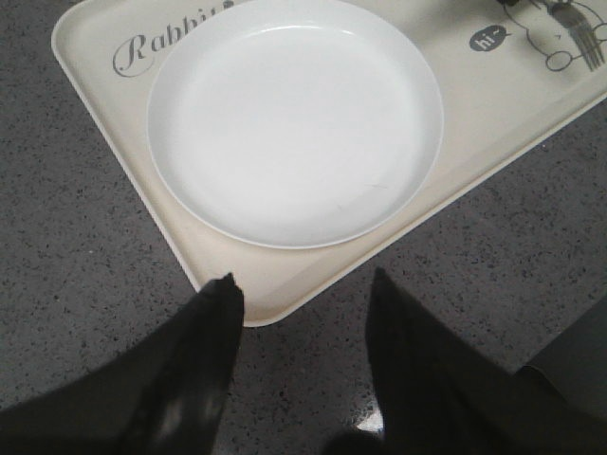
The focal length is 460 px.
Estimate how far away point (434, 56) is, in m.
0.331
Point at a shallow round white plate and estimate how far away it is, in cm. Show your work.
Location: (296, 109)
Edge pixels: (148, 124), (442, 124)
Span in the image = 442 - 148 = 294 px
Actual span ≈ 18.5 cm
Depth = focal length × actual span / span in the image = 460 × 18.5 / 294 = 28.9 cm
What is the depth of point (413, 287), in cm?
26.9
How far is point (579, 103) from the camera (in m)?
0.316
